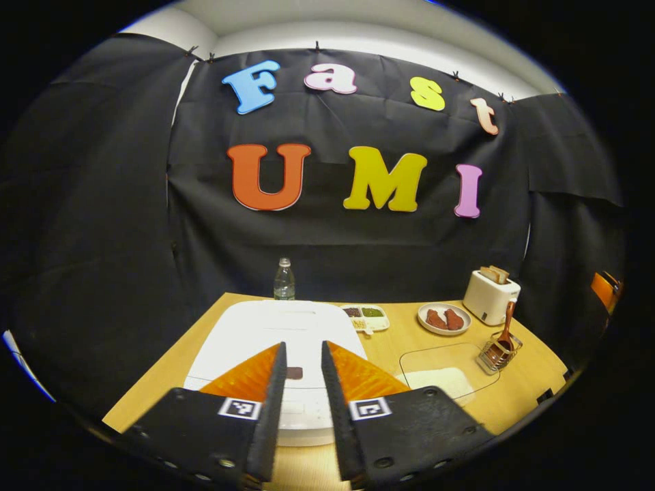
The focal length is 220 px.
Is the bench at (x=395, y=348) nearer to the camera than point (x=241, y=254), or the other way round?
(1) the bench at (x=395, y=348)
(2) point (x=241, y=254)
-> (1)
